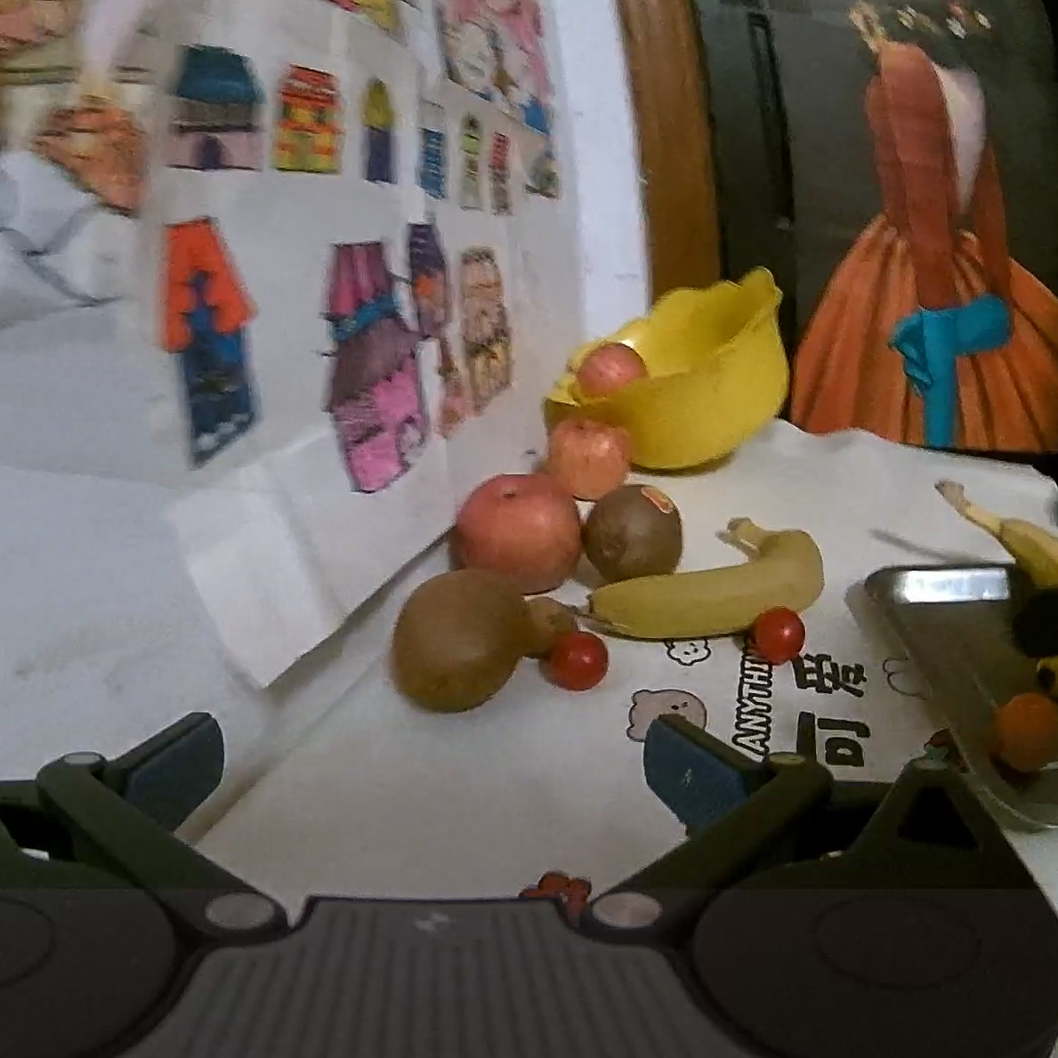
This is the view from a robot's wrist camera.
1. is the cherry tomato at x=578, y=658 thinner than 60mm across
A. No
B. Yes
B
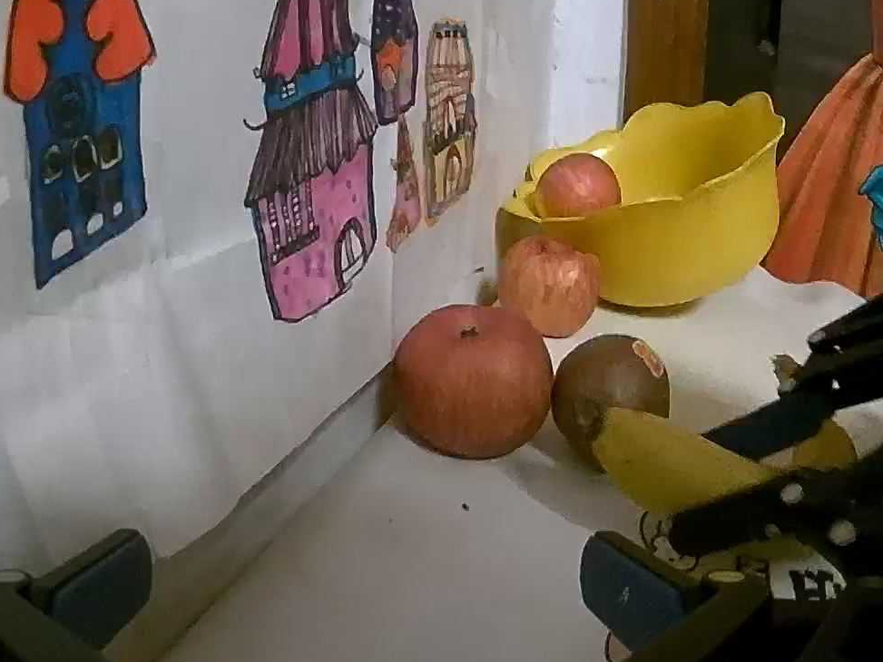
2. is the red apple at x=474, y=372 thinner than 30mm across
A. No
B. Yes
A
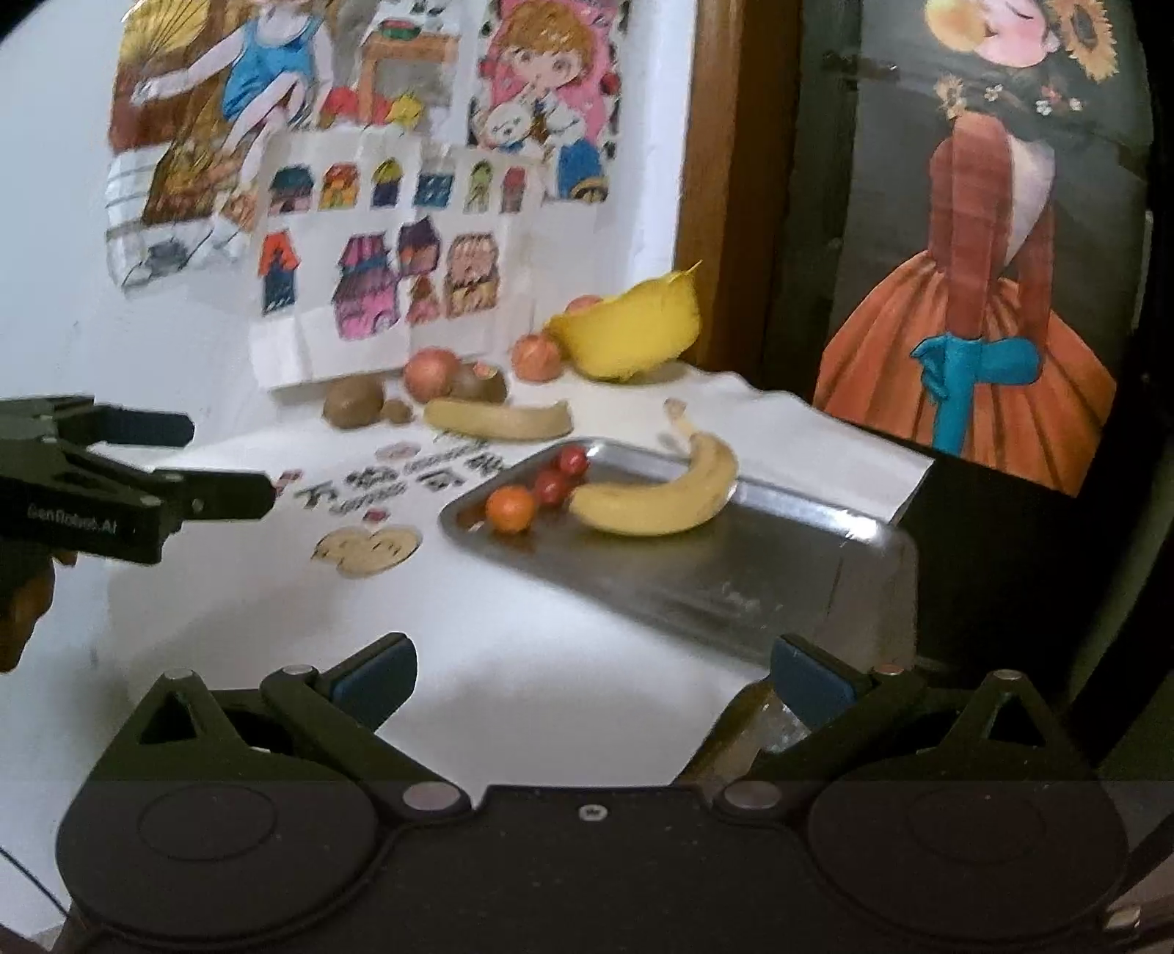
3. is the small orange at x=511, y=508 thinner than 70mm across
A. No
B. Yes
B
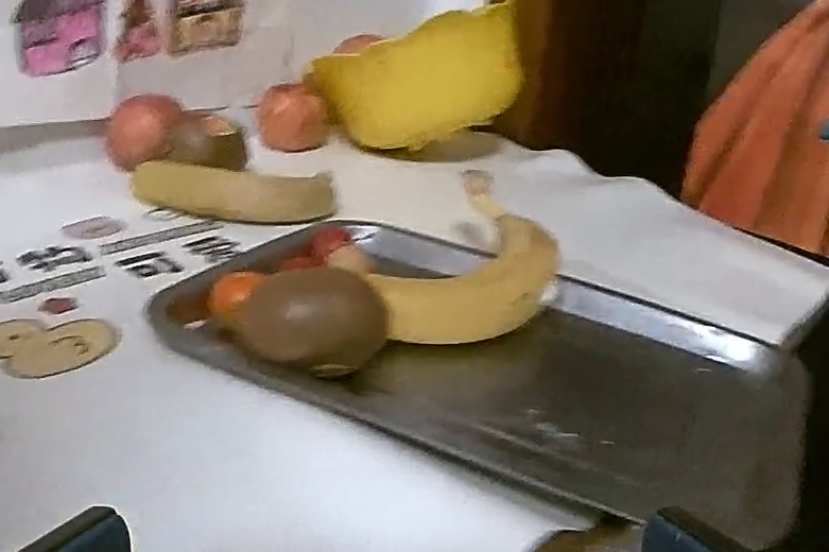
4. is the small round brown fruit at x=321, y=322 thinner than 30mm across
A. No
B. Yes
A
